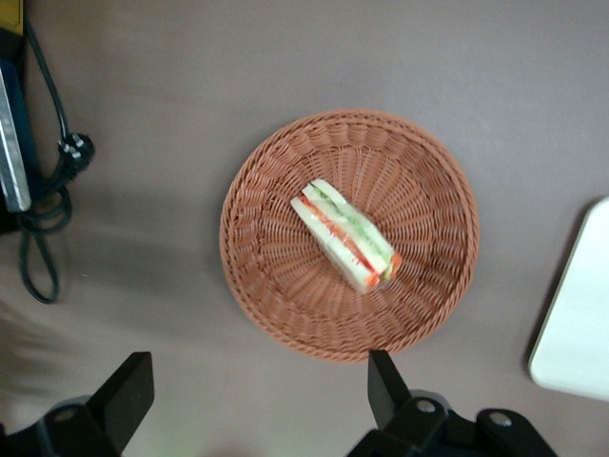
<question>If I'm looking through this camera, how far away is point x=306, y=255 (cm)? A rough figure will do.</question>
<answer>I'd say 46 cm.</answer>
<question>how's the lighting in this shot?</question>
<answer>fairly dim and soft</answer>
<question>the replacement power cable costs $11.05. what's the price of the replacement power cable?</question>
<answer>$11.05</answer>
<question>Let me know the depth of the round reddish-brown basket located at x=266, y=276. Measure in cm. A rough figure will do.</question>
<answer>47 cm, roughly.</answer>
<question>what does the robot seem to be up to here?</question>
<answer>it looks like it's either about to pick up the sandwich from the basket or has just put it there.</answer>
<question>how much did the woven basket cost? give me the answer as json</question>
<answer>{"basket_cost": null, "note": "can't tell from the photo"}</answer>
